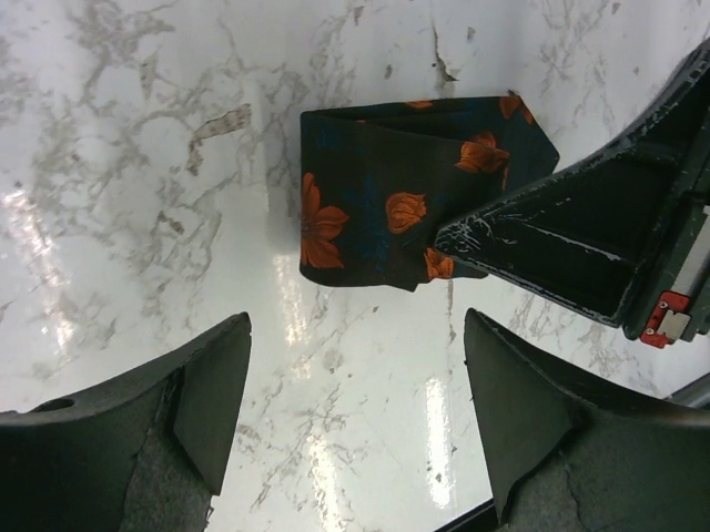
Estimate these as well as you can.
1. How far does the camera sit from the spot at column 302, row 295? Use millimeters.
226 millimeters
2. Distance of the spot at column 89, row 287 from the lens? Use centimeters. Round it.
18 centimeters
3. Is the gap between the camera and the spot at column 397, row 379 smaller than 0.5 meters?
yes
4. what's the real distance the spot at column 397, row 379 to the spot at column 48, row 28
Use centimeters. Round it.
24 centimeters
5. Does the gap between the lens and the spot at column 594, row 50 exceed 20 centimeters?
yes
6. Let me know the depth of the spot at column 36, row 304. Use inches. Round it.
7 inches
